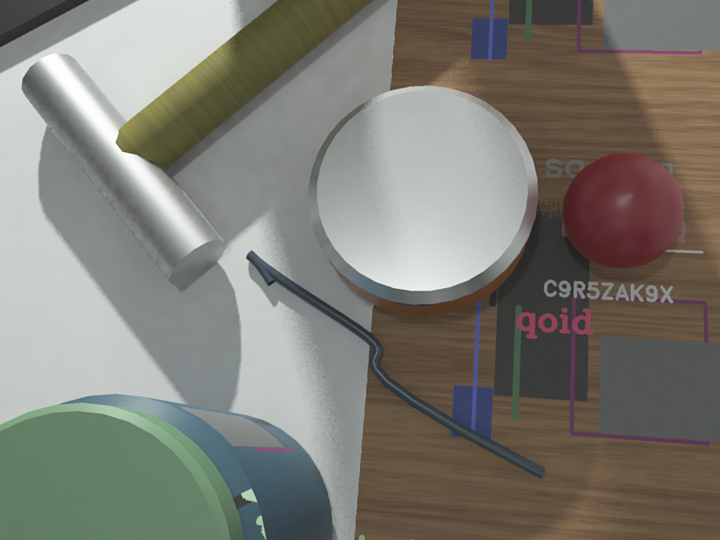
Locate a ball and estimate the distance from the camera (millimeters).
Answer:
(623,211), 267 millimeters

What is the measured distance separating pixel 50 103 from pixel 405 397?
188mm

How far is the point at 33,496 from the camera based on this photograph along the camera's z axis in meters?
0.18

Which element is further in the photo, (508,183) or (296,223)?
(296,223)

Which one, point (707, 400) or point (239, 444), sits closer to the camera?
point (239, 444)

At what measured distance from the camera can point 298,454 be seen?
0.28 meters

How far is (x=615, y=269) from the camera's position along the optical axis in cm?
30.4

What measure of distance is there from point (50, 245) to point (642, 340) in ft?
0.81

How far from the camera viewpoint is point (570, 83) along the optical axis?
324mm

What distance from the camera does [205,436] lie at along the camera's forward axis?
193mm

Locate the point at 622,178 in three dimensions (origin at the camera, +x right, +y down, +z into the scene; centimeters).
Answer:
(9.1, -3.2, 26.9)

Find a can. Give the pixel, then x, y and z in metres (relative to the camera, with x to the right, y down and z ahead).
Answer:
(423, 199), at (0.023, -0.026, 0.282)

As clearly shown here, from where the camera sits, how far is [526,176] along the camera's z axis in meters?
0.28

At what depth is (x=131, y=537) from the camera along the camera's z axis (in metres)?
0.17

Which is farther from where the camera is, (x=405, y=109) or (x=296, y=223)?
(x=296, y=223)

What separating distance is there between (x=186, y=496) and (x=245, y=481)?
0.070ft

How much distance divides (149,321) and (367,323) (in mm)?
91

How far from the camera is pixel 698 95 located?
31.6cm

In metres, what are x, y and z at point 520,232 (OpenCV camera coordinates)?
(0.057, -0.013, 0.276)
